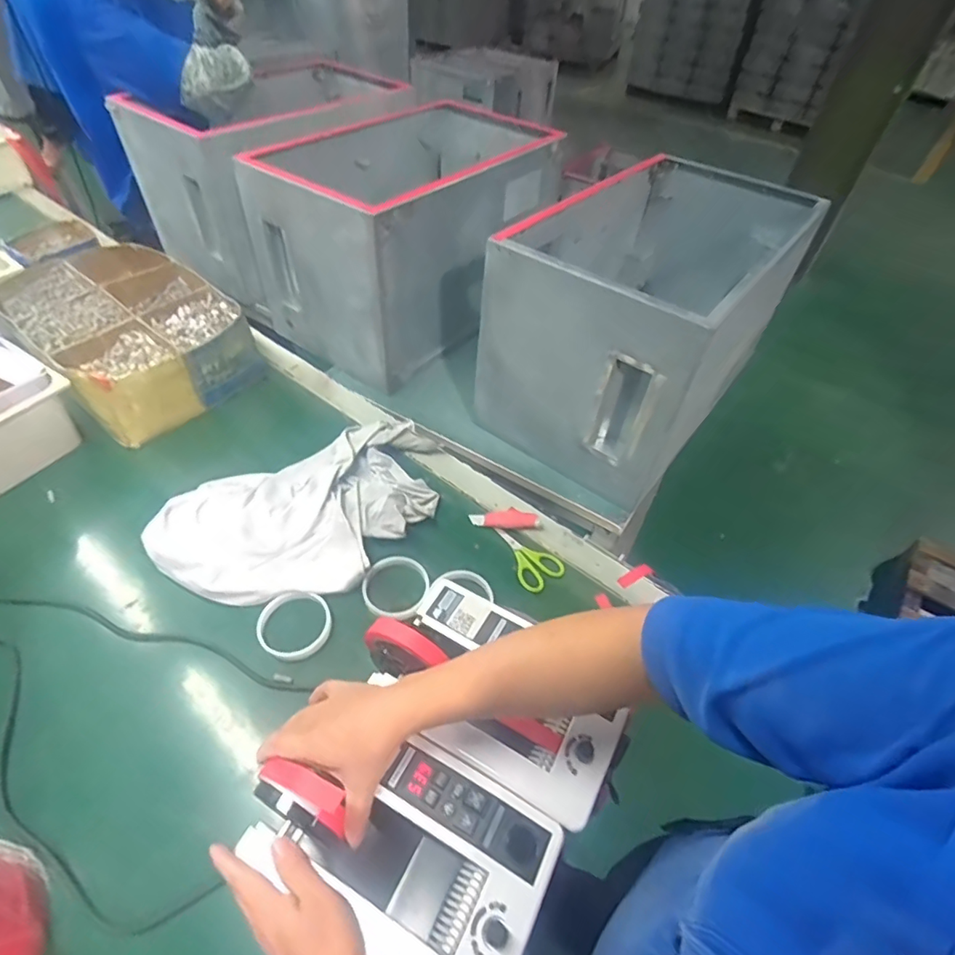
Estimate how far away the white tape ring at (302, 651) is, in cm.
63.0
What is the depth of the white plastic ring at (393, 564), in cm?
67.0
